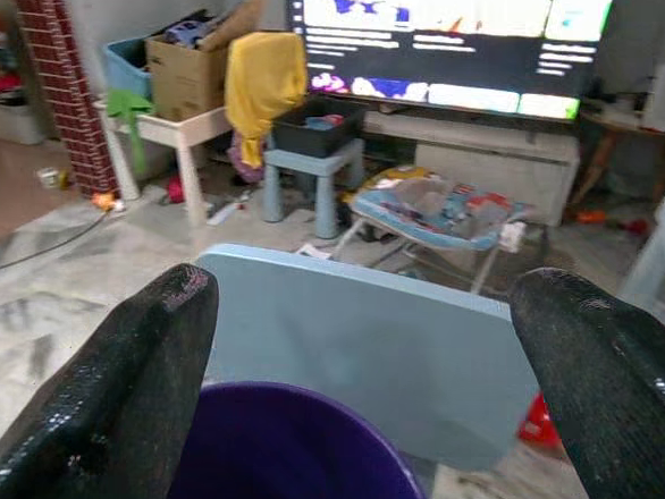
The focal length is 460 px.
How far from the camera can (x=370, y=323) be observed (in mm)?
460

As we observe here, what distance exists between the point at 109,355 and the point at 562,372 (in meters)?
0.076

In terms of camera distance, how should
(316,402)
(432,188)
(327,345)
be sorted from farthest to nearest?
1. (432,188)
2. (327,345)
3. (316,402)

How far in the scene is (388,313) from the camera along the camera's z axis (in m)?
0.449

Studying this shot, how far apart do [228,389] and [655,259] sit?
1.035 metres

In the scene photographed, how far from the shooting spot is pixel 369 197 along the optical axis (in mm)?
1280

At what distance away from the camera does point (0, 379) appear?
1180 millimetres

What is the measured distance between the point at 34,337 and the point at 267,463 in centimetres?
118.9

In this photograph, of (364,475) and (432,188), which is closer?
(364,475)

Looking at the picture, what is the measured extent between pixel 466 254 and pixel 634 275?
0.390 m

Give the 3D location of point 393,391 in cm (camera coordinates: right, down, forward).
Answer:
(6.3, 14.9, 48.3)

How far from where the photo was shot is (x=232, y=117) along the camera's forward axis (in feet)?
5.198

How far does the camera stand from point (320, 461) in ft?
1.362

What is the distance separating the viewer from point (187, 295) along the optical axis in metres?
0.082

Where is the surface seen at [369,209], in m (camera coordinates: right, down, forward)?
(0.092, -0.105, 1.183)

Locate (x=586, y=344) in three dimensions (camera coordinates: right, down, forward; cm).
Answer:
(4.2, 1.6, 7.7)

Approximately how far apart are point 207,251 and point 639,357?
1.558 feet

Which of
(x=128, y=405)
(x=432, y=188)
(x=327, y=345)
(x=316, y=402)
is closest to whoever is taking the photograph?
(x=128, y=405)

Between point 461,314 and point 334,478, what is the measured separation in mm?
188

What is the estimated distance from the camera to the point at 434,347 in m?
0.446

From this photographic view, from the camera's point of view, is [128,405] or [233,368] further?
[233,368]

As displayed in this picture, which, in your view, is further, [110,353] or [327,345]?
[327,345]

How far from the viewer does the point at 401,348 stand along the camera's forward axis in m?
0.459
